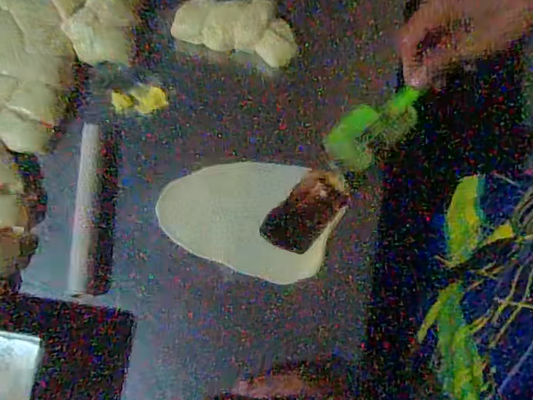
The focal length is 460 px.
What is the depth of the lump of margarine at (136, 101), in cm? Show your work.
Edge pixels: (110, 100), (168, 100)
Real size ≈ 6.2 cm
Apparent size = 168 - 110 = 58 px
Depth = focal length * real size / apparent size = 460 * 6.2 / 58 = 49.2 cm
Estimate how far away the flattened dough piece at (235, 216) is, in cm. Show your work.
Edge pixels: (155, 209), (346, 209)
Real size ≈ 18.9 cm
Apparent size = 346 - 155 = 191 px
Depth = focal length * real size / apparent size = 460 * 18.9 / 191 = 45.5 cm
